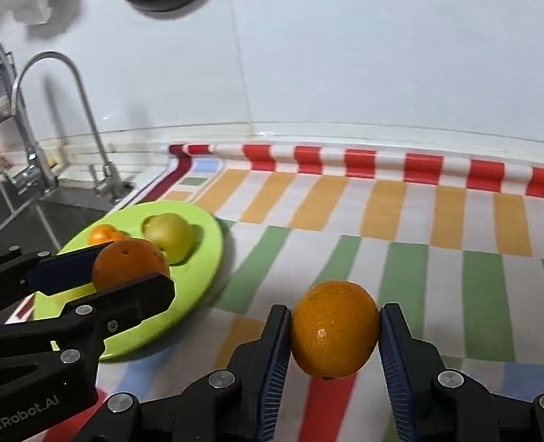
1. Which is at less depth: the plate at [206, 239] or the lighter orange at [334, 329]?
the lighter orange
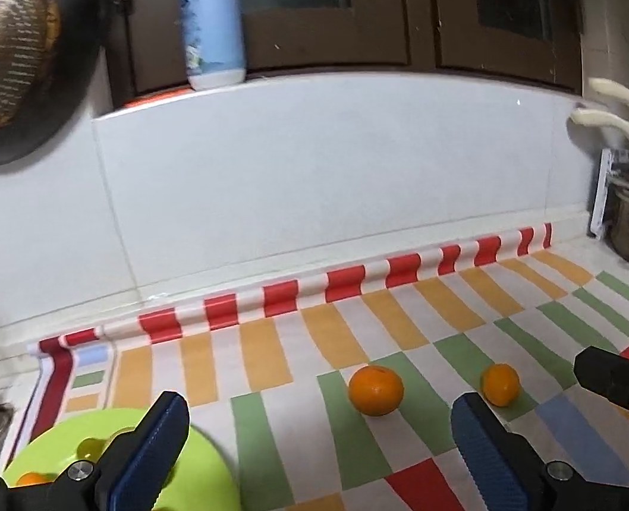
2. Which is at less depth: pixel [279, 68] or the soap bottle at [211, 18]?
the soap bottle at [211, 18]
